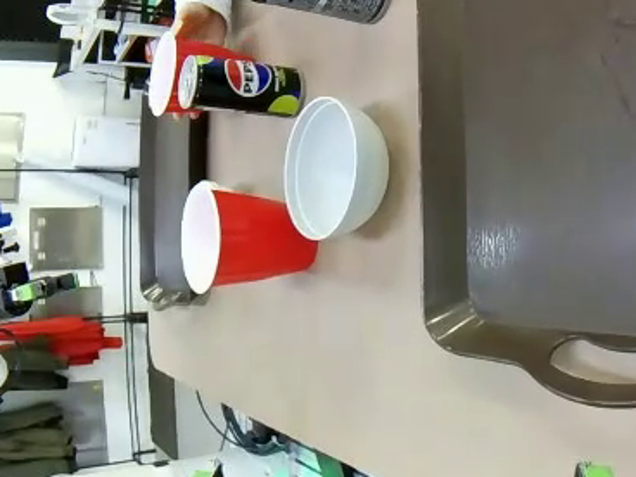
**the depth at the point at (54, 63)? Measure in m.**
about 3.90 m

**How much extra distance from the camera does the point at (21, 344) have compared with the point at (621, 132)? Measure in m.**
about 3.45 m

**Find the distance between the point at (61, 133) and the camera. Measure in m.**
about 3.93 m

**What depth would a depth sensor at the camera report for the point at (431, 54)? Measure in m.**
about 0.41 m

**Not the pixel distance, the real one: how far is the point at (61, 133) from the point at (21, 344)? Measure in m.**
about 1.39 m

